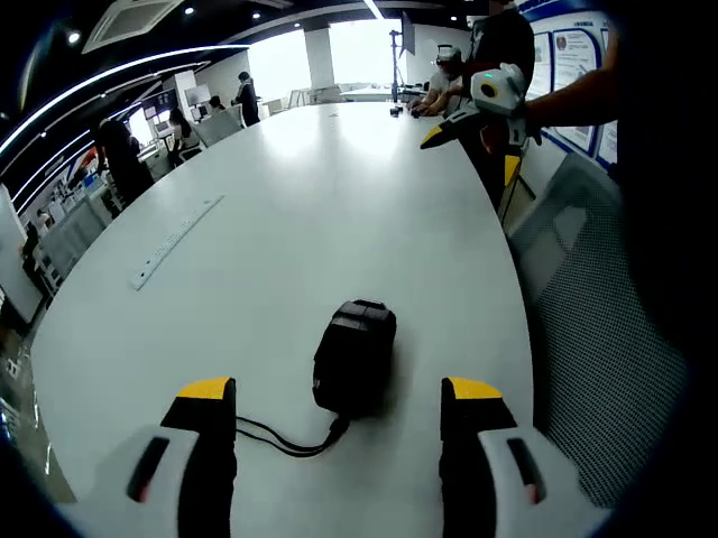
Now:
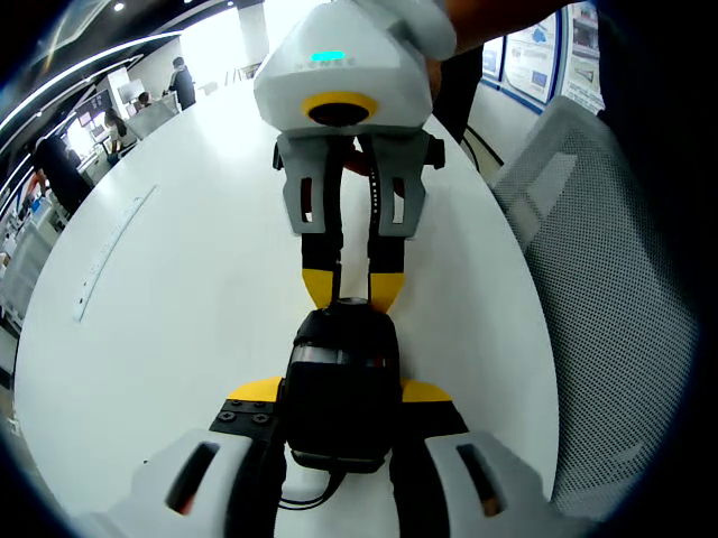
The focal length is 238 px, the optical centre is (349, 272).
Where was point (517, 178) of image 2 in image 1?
[532, 227]
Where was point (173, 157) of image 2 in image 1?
[240, 171]
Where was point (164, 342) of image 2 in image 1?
[223, 317]
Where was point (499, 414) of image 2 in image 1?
hidden
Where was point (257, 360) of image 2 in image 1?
[299, 339]
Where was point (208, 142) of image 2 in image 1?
[274, 165]
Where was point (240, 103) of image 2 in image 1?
[304, 131]
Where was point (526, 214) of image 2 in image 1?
[536, 261]
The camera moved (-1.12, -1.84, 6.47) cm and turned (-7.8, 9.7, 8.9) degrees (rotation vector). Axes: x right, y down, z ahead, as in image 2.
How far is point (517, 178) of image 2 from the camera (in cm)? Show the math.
In image 1: (532, 227)
Lens distortion: too large to triangulate
Depth by eye ≈ 23.4 cm
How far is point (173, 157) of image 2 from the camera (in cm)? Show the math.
In image 1: (240, 171)
Lens distortion: too large to triangulate
Depth by eye ≈ 40.3 cm
